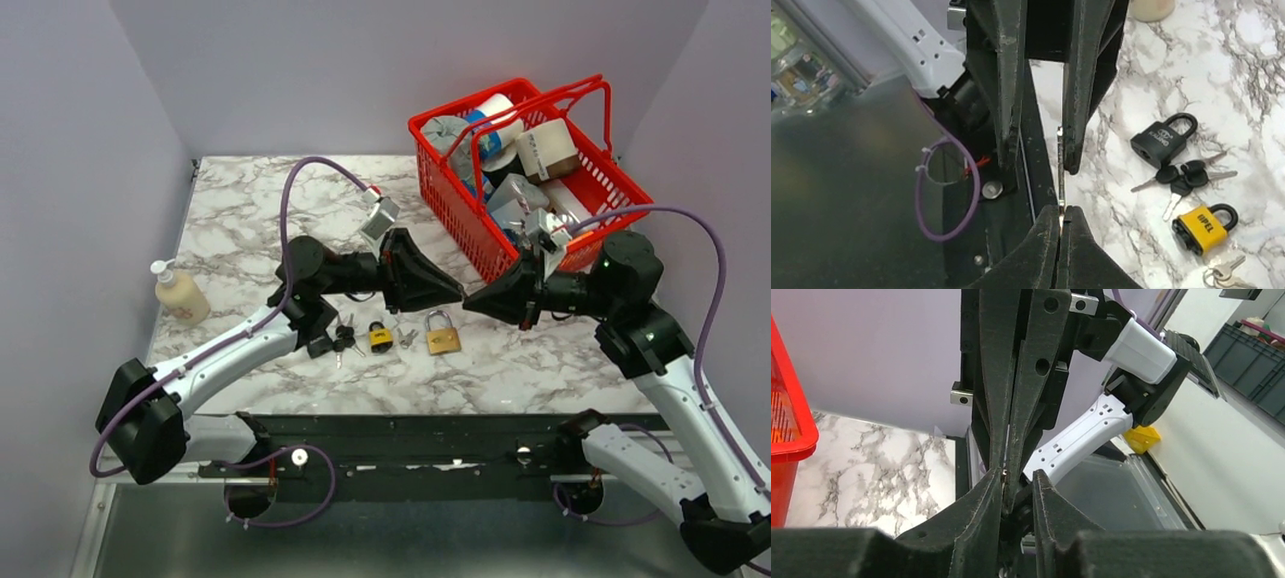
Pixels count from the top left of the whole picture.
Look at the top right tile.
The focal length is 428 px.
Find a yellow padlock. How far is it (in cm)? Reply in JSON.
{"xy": [1206, 225], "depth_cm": 46.3}
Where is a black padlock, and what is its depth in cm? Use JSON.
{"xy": [1164, 137], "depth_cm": 54.4}
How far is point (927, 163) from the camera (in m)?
0.66
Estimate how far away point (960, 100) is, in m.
0.53
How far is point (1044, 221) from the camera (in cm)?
12.6
